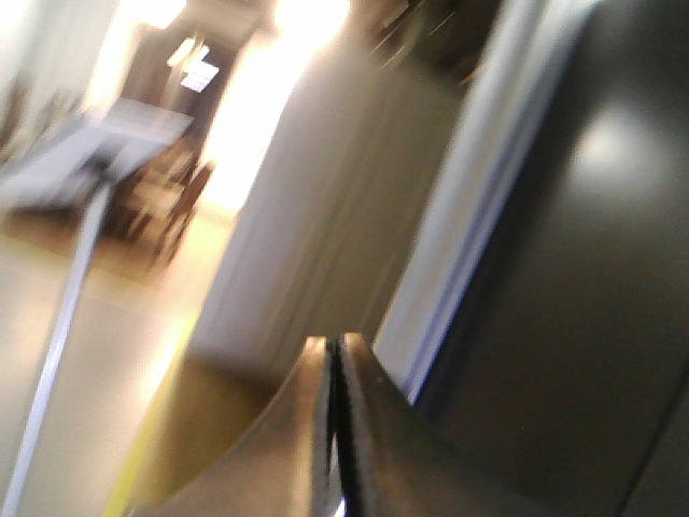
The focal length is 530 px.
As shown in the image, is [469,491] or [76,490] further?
[76,490]

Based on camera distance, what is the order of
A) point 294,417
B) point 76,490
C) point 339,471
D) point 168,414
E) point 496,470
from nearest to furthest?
point 294,417
point 339,471
point 496,470
point 76,490
point 168,414

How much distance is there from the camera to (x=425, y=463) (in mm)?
69

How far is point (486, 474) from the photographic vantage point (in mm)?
65

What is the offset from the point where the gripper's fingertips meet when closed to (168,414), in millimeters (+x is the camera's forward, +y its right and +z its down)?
(2487, -782, 835)

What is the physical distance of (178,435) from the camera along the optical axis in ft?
8.056

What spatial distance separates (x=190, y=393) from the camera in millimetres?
2895

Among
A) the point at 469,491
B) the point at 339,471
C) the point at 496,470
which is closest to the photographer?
the point at 469,491

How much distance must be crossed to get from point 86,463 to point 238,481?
2363 millimetres

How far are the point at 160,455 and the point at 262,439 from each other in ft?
8.112

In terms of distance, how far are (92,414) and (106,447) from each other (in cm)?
22.6

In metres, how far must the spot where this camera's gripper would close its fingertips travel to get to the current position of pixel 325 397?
0.032

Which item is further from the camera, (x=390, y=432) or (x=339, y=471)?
(x=339, y=471)

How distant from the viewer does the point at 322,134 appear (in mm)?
3014

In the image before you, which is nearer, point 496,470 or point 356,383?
point 356,383

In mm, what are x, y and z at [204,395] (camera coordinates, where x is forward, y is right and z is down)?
(2930, -686, 874)

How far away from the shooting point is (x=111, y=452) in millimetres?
2189

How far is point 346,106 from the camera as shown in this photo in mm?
3001

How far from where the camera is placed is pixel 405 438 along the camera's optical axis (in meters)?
0.075

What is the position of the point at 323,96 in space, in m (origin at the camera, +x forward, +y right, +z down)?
(2.981, -0.032, -0.788)

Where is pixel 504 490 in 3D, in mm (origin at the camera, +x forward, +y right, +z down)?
(62, 20, 29)

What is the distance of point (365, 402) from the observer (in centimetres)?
8.7

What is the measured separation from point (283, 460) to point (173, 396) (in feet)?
9.647

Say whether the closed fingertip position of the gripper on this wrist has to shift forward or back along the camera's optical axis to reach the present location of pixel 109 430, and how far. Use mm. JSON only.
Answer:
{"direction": "forward", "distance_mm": 2215}

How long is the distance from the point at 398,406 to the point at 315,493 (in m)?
0.026

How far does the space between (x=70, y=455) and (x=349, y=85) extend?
2.206 m

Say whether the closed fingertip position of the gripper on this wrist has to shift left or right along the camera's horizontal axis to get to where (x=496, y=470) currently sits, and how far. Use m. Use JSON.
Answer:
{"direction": "right", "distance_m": 0.274}
